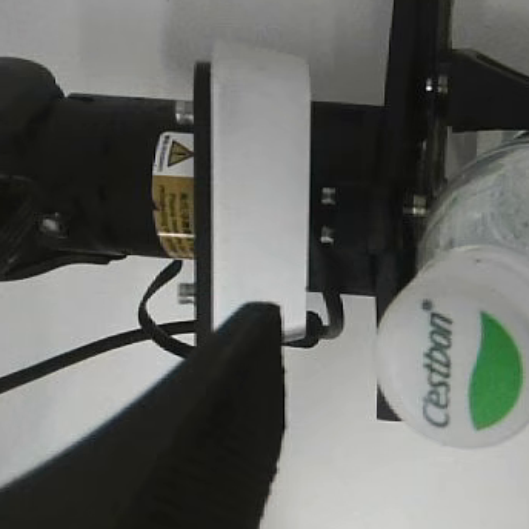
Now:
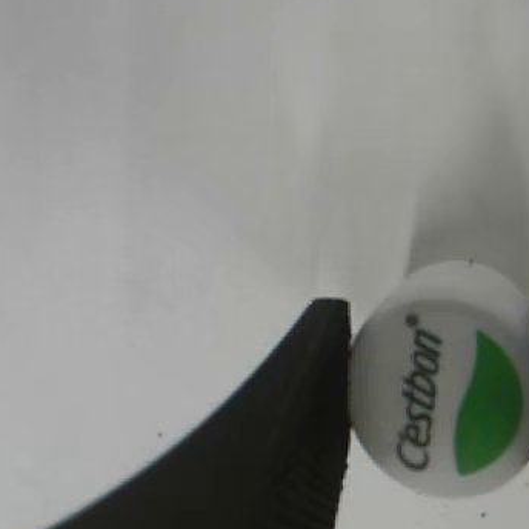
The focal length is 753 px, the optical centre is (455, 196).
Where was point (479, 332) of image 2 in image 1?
moved
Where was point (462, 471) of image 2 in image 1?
moved
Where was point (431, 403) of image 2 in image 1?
moved
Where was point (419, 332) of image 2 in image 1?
moved
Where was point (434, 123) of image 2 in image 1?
out of view
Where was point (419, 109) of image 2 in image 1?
out of view
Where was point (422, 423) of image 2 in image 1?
moved
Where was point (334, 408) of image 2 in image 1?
on the gripper
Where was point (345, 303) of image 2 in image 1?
on the gripper
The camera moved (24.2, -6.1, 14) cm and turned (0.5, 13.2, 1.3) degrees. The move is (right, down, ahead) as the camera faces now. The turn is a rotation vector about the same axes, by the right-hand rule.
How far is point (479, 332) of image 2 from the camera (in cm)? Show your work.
In image 1: it moved, so can't triangulate
Depth ≈ 10.8 cm
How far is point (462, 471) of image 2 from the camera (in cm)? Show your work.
In image 1: it moved, so can't triangulate
Depth ≈ 10.8 cm
